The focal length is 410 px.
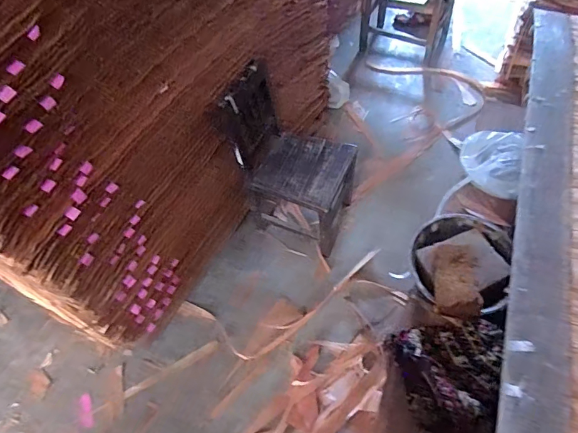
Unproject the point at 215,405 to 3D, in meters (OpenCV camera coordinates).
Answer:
(-0.225, 0.586, 1.293)

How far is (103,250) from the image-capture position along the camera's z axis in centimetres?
106.0

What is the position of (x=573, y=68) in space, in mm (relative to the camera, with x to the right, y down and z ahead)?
(605, -315, 835)

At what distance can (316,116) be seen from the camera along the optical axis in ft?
6.31

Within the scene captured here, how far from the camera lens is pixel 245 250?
5.207ft

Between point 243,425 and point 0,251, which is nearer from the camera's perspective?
point 0,251

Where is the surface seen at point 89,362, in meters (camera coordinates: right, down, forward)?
(-0.659, 0.485, 1.401)

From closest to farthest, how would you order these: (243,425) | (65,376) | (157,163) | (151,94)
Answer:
(151,94)
(157,163)
(243,425)
(65,376)

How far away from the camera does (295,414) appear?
4.003ft

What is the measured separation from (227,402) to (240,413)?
59mm

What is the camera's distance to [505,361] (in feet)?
1.73

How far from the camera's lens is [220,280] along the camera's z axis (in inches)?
59.66

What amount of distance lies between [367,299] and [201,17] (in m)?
1.04

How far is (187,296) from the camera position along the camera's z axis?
1.47m

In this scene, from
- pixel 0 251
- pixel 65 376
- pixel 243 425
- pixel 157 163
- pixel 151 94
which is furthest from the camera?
pixel 65 376

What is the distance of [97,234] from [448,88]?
1822 mm

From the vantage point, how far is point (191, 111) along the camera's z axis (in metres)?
1.15

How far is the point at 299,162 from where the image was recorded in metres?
1.44

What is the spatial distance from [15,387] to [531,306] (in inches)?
60.88

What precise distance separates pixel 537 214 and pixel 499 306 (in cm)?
16.3

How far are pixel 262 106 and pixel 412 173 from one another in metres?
0.80

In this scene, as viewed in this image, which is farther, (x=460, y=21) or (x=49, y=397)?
(x=460, y=21)

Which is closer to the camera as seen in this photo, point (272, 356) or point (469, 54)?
point (272, 356)
